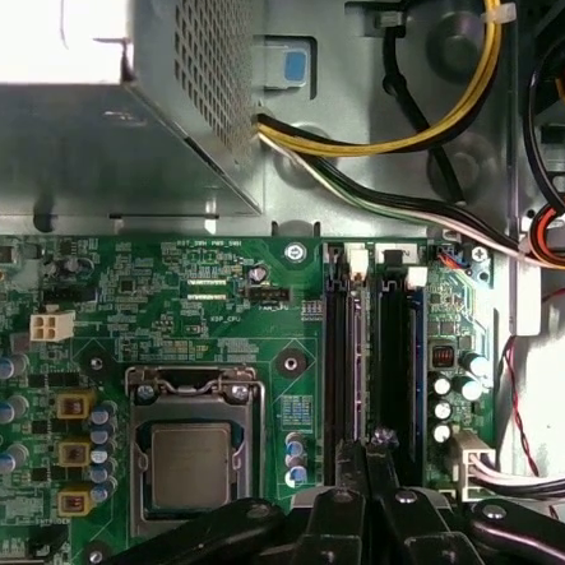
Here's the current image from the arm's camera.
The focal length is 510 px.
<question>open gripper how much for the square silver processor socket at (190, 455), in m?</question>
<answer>0.030 metres.</answer>
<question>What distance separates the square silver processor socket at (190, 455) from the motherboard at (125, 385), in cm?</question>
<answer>3.6 centimetres.</answer>
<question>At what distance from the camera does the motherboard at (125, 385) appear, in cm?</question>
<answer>19.2 centimetres.</answer>
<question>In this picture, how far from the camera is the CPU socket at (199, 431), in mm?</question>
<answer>191 millimetres.</answer>
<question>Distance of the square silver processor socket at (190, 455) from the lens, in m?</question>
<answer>0.190 metres.</answer>
